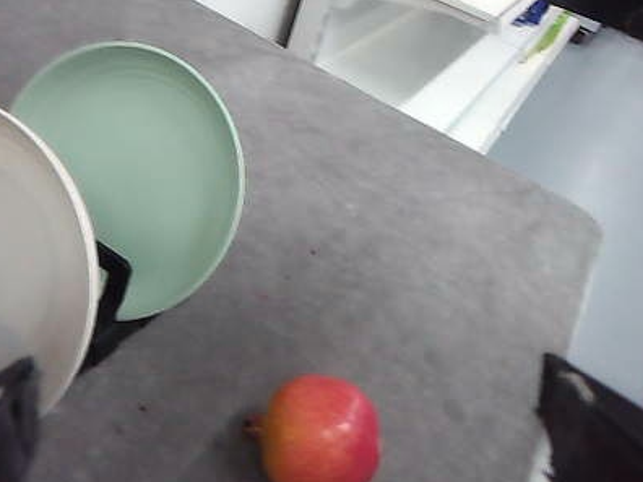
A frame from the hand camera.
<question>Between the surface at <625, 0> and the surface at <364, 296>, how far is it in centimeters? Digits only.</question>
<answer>38.4</answer>
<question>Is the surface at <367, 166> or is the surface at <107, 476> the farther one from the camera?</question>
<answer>surface at <367, 166></answer>
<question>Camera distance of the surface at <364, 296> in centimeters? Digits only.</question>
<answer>68.5</answer>
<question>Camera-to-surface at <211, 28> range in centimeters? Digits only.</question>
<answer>104.7</answer>
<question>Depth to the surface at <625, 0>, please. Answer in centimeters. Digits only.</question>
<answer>35.6</answer>
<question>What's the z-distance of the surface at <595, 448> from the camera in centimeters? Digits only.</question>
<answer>10.9</answer>
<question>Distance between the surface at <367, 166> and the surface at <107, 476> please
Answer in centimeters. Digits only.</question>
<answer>50.6</answer>
